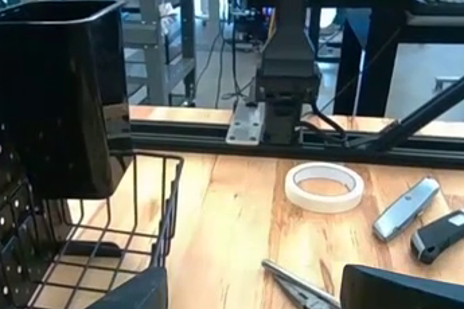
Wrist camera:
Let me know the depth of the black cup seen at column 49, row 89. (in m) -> Looks like 0.280m.
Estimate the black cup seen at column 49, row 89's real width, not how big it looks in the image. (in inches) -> Best guess: 3.4in.
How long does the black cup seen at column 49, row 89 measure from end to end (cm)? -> About 14.9cm, I think.
